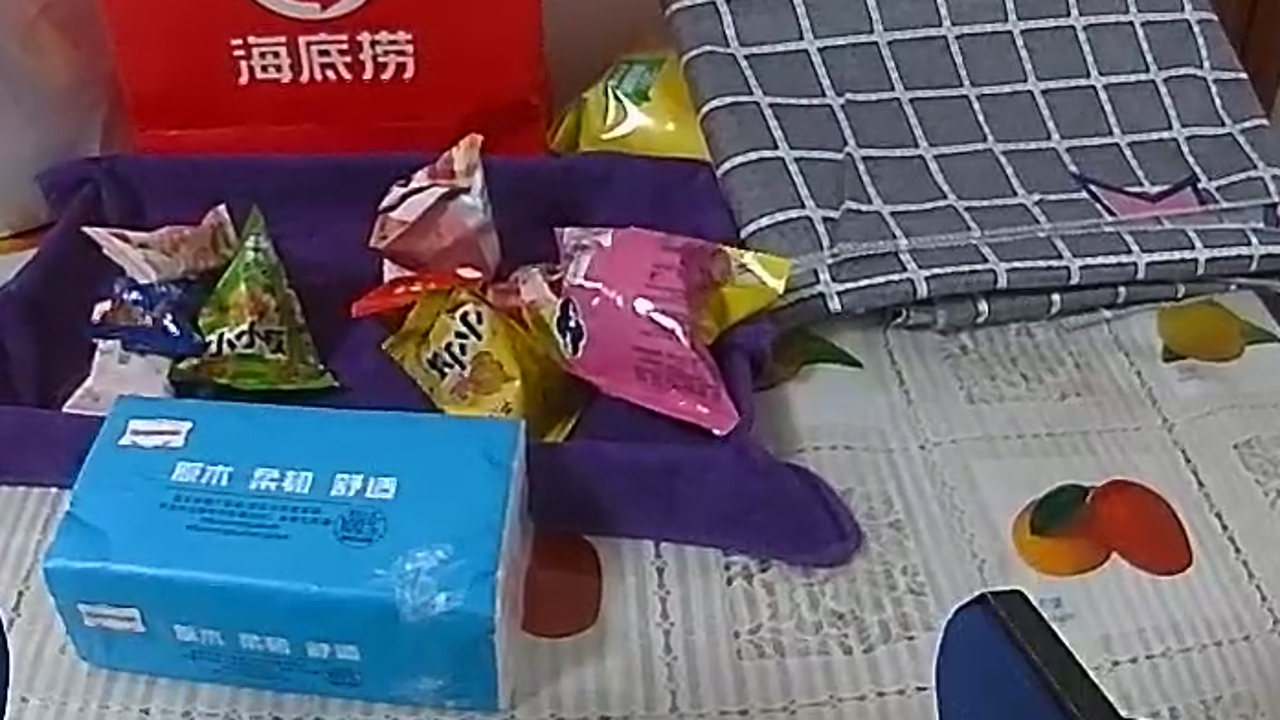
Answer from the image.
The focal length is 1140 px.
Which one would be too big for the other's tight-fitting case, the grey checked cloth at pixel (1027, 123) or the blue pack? the grey checked cloth
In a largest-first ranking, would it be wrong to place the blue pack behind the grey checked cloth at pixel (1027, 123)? no
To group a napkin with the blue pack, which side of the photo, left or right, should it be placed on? left
